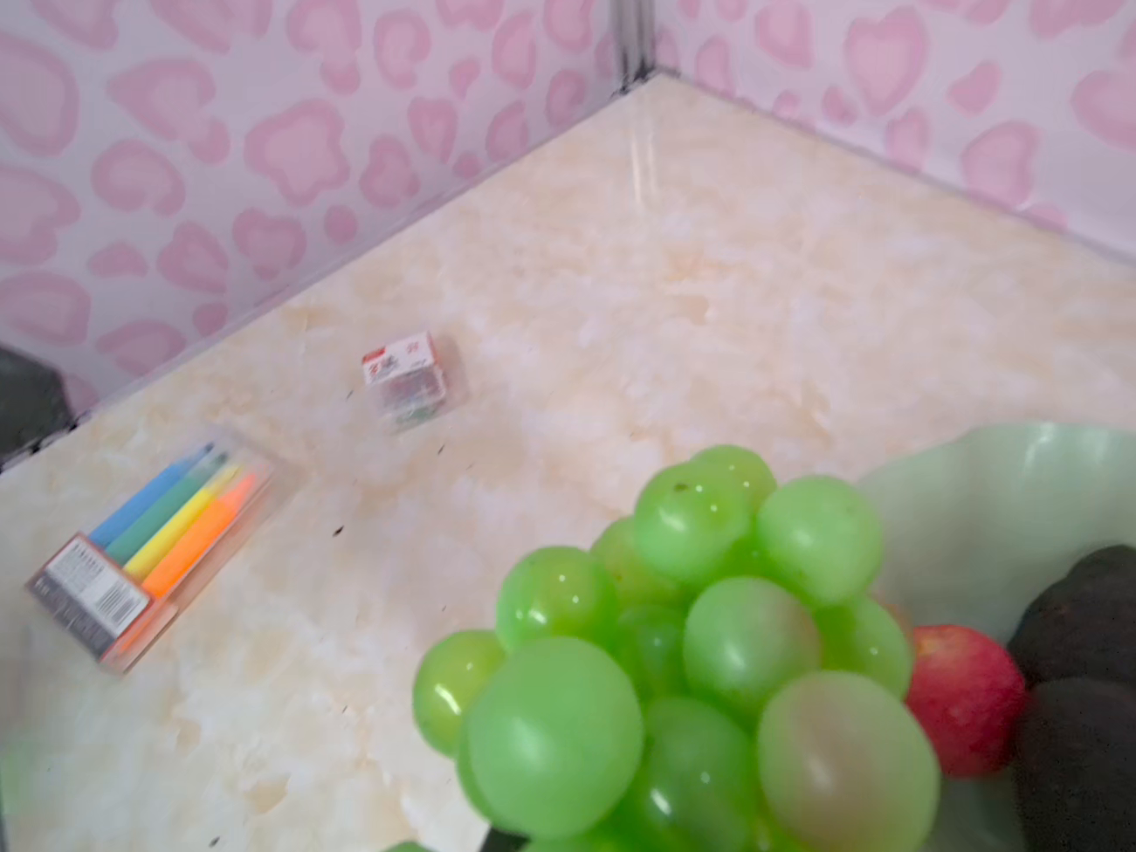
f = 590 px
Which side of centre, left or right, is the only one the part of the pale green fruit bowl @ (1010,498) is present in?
right
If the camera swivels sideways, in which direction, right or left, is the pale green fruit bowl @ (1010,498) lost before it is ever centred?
left
